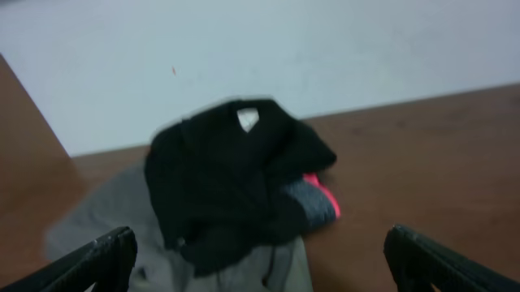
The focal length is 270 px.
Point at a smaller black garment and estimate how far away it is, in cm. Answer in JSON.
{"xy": [221, 167], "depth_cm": 28.9}
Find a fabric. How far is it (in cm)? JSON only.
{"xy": [116, 207], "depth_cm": 32.6}
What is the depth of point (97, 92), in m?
0.61
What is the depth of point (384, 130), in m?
0.54
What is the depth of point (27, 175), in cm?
59.1
